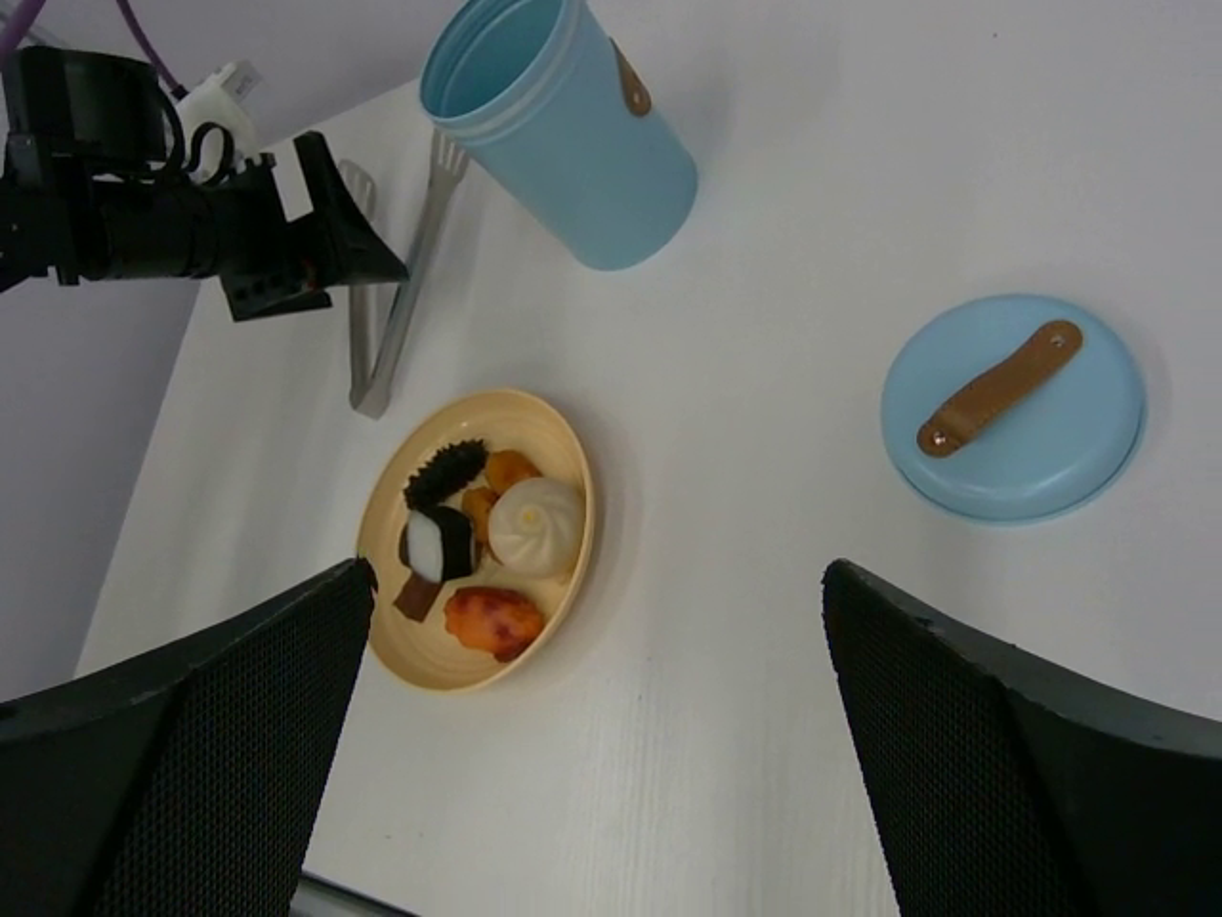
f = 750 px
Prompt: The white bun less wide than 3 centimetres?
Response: No.

